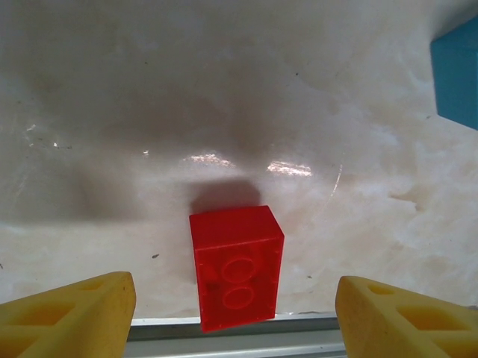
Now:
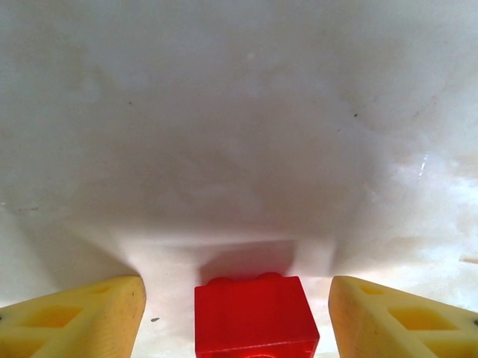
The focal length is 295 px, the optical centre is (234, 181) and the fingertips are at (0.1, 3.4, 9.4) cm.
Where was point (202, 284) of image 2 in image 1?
[195, 214]
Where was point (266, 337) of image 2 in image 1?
[247, 238]
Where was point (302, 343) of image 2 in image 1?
[272, 241]
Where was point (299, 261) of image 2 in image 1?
[267, 196]
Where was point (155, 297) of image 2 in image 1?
[157, 231]
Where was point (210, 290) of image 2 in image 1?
[201, 216]
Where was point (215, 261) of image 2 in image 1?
[204, 195]
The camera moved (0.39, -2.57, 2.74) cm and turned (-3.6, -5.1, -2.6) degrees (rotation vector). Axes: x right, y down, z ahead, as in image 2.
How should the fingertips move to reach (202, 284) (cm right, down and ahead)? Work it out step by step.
Match in image 1: (195, 214)
Lens distortion: small
With the camera's turn undone = (195, 214) rotated by (3.6, 5.1, 2.6) degrees = (221, 194)
Disparity in y = 194 - 284 = -90 px
Pixels from centre = 194 - 181 = 13 px
Depth = (focal length × move down - pixels from centre × move ahead) / disparity = (295 × (-2.57) - 13 × 2.74) / (-90) = (-758.15 - 35.62) / (-90) = -793.77 / (-90) = 8.8 cm
Right of the camera = (x - centre x) × depth / focal length = (202 - 234) × 8.8 / 295 = -1.0 cm
Down from the camera = (y - centre y) × depth / focal length = (284 - 181) × 8.8 / 295 = 3.1 cm
From the fingertips = (right, down, depth) - fingertips = (-1.0, 3.1, 8.8) - (0.1, 3.4, 9.4) = (-1.1, -0.3, -0.6) cm
Would closing now pinch that exact spot? yes
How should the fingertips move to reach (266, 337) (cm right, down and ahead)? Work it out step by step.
Match in image 1: (247, 238)
Lens distortion: small
With the camera's turn undone = (247, 238) rotated by (3.6, 5.1, 2.6) degrees = (271, 220)
Disparity in y = 220 - 337 = -117 px
Pixels from centre = 220 - 181 = 39 px
Depth = (focal length × move down - pixels from centre × move ahead) / disparity = (295 × (-2.57) - 39 × 2.74) / (-117) = (-758.15 - 106.86) / (-117) = -865.01 / (-117) = 7.4 cm
Right of the camera = (x - centre x) × depth / focal length = (266 - 234) × 7.4 / 295 = 0.8 cm
Down from the camera = (y - centre y) × depth / focal length = (337 - 181) × 7.4 / 295 = 3.9 cm
From the fingertips = (right, down, depth) - fingertips = (0.8, 3.9, 7.4) - (0.1, 3.4, 9.4) = (0.7, 0.5, -2.0) cm
Would closing now pinch that exact spot? yes
